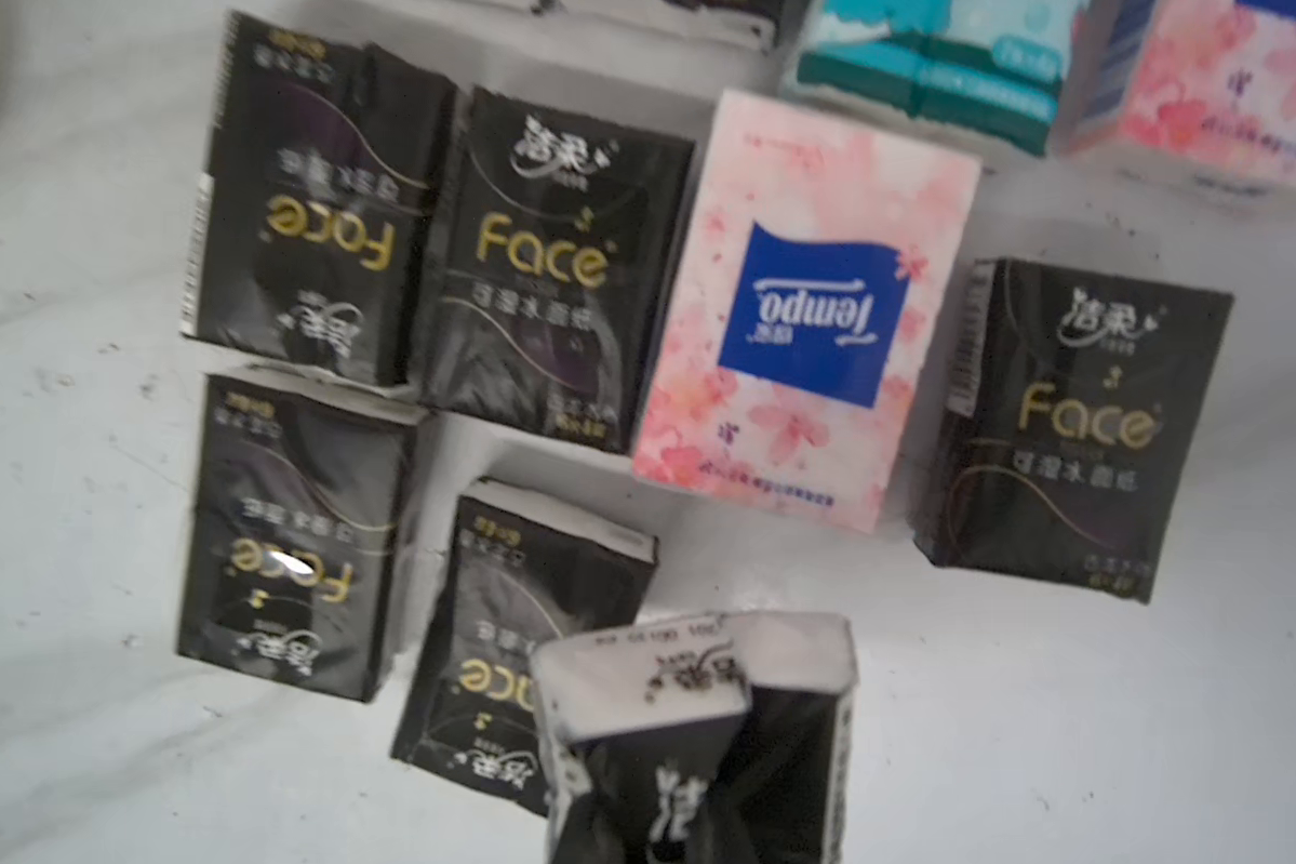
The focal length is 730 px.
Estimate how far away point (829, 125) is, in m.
0.139
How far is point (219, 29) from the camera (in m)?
0.166
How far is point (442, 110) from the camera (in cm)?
14.8
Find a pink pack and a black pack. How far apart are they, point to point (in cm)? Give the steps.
Pink pack: pixel (804, 306), depth ≈ 14.3 cm
Black pack: pixel (494, 652), depth ≈ 16.0 cm
Difference across the image ≈ 9.4 cm
Depth difference = 16.0 - 14.3 = 1.7 cm
Distance = √(difference across the image² + depth difference²) = √(9.4² + 1.7²) = 9.6 cm
